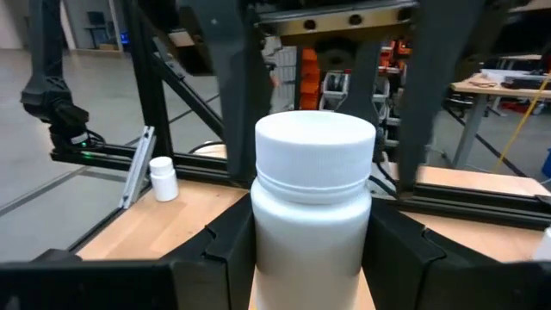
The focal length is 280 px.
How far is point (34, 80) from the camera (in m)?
0.541
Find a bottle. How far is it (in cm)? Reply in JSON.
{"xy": [311, 196], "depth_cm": 7.5}
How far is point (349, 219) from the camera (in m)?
0.078
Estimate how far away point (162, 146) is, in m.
0.530
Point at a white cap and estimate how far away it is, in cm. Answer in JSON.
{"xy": [314, 143], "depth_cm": 7.0}
